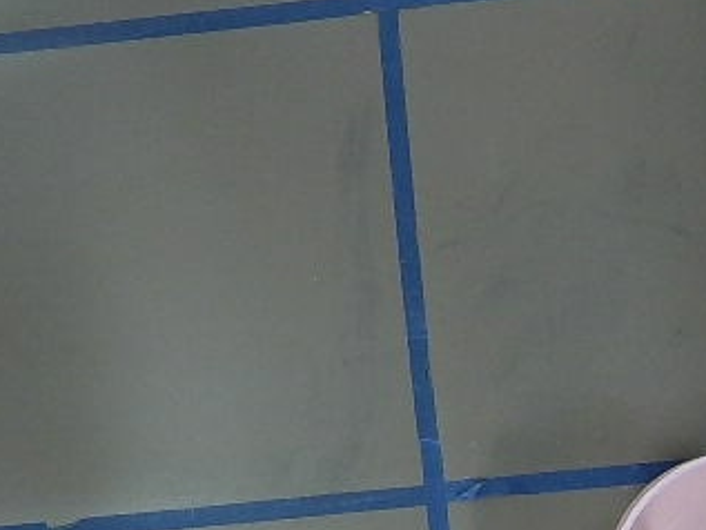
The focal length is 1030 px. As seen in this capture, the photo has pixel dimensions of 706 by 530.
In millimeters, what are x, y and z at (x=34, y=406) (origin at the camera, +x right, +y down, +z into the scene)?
(-154, 68, 494)

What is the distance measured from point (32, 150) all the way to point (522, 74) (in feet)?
0.78

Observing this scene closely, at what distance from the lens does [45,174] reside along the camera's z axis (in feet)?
1.65

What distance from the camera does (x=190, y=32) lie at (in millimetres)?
508

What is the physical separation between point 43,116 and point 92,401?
0.14 metres

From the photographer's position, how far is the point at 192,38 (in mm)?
508

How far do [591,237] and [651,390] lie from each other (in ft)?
0.26

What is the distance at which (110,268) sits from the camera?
499mm

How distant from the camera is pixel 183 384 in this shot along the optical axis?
0.49m

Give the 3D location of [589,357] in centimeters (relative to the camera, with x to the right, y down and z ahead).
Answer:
(11.2, 4.4, 49.2)

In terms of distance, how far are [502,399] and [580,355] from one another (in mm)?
43

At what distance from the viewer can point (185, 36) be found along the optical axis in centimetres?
50.8

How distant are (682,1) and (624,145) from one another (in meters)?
0.07

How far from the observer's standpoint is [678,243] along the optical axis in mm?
495

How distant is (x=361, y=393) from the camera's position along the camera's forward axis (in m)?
0.49

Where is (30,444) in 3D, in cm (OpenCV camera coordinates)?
(-15.6, 8.6, 49.2)

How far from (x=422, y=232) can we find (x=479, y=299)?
4.2 cm

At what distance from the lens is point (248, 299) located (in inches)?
19.55
